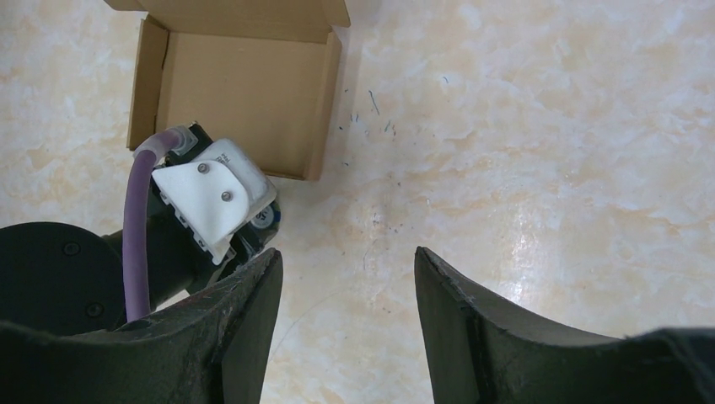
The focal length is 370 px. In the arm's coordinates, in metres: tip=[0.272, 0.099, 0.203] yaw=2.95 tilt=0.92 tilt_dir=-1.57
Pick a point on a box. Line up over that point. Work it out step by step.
Box: at (239, 56)
Where the gripper would land: (402, 232)
Offset right in the picture ≈ -0.162 m
Offset up in the picture ≈ 0.175 m
Picture right, in the arm's axes = (cos(yaw), sin(yaw)) = (cos(2.95), sin(2.95)) = (-0.982, 0.190)
Picture up, in the arm's axes = (-sin(yaw), cos(yaw)) = (-0.190, -0.982)
Move = offset right · picture right + offset up · picture up = -0.162 · (-0.982, 0.190) + 0.175 · (-0.190, -0.982) = (0.126, -0.203) m
New position = tip + move = (0.272, 0.099) + (0.126, -0.203) = (0.398, -0.104) m
Length of the move = √(0.126² + (-0.203)²) = 0.239 m
Lined up to begin with (within 0.02 m)? 0.239 ≥ 0.02, so no
